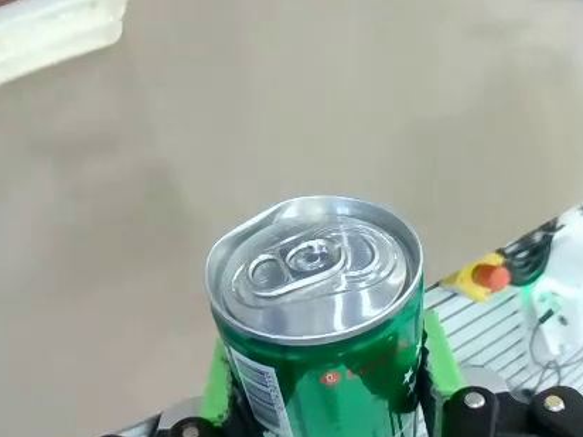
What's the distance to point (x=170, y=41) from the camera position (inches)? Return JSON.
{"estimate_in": 18}
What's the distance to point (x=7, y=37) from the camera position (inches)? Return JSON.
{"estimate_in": 11}
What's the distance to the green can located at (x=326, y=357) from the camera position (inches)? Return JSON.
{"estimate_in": 4}
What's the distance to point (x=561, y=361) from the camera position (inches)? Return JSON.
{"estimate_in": 34}
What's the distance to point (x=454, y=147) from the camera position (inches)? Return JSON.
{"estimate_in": 23}
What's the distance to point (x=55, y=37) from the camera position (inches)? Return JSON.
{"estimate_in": 13}
